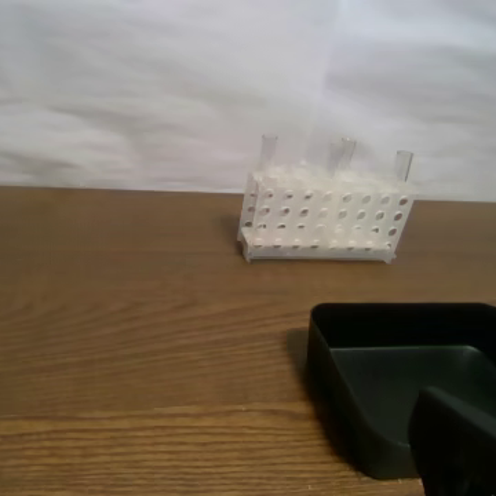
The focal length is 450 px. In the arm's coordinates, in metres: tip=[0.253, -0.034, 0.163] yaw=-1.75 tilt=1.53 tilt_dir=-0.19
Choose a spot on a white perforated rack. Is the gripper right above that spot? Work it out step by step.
White perforated rack: at (323, 212)
Spot straight below the gripper: below the image
Offset right in the image ≈ 0.144 m
Offset up in the image ≈ 0.374 m
Image right, in the arm's axes = (cos(yaw), sin(yaw)) = (cos(-1.75), sin(-1.75)) = (-0.178, -0.984)
Image up, in the arm's axes = (-sin(yaw), cos(yaw)) = (0.984, -0.178)
Move = offset right × image right + offset up × image up = 0.144 × (-0.178, -0.984) + 0.374 × (0.984, -0.178) = (0.342, -0.208) m
Goal = tip + move = (0.253, -0.034) + (0.342, -0.208) = (0.595, -0.242) m
Length of the move = √(0.342² + (-0.208)²) = 0.400 m
Lined up (within 0.02 m)? 0.400 ≥ 0.02, so no
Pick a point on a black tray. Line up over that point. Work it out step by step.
Black tray: at (389, 349)
Spot straight below the gripper: below the image
Offset right in the image ≈ 0.184 m
Offset up in the image ≈ 0.232 m
Image right, in the arm's axes = (cos(yaw), sin(yaw)) = (cos(-1.75), sin(-1.75)) = (-0.178, -0.984)
Image up, in the arm's axes = (-sin(yaw), cos(yaw)) = (0.984, -0.178)
Move = offset right × image right + offset up × image up = 0.184 × (-0.178, -0.984) + 0.232 × (0.984, -0.178) = (0.196, -0.222) m
Goal = tip + move = (0.253, -0.034) + (0.196, -0.222) = (0.449, -0.256) m
Length of the move = √(0.196² + (-0.222)²) = 0.296 m
Lined up before the move (within 0.02 m)? 0.296 ≥ 0.02, so no
